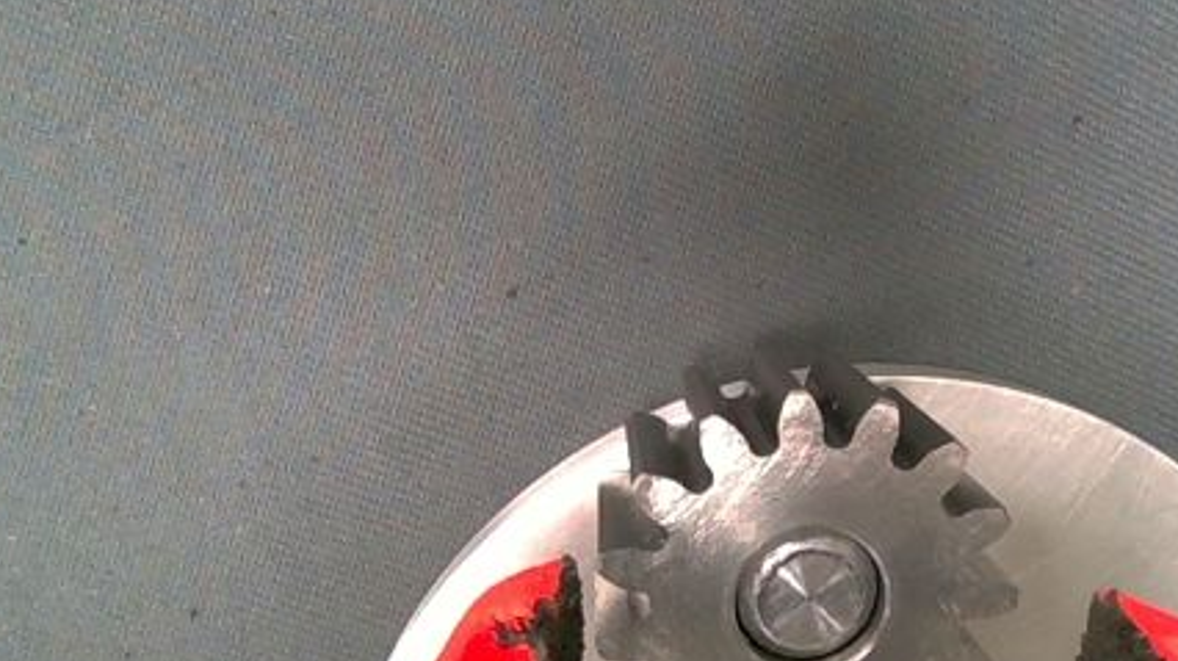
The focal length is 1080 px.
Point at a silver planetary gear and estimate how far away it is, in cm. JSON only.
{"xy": [800, 535], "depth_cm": 9.4}
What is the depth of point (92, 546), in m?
0.127
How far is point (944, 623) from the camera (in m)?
0.097
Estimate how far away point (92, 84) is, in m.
0.119
